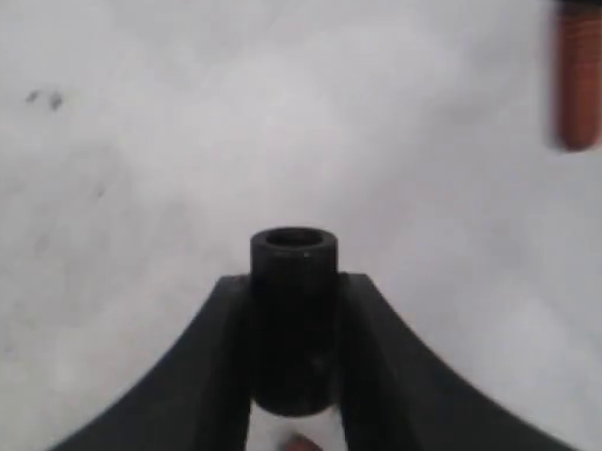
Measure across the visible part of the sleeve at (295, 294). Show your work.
Actual size ≈ 3.7 cm
Edge pixels: (295, 227), (295, 416)
Size in pixels = 416 − 227 = 189 px
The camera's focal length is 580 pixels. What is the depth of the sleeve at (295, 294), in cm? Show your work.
Distance = focal length × actual size ÷ size in pixels = 580 × 3.7 ÷ 189 = 11.4 cm
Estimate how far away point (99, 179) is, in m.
0.283
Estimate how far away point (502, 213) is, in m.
0.386
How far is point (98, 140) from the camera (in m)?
0.290
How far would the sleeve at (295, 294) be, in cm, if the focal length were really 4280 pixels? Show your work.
Distance = focal length × actual size ÷ size in pixels = 4280 × 3.7 ÷ 189 = 83.8 cm
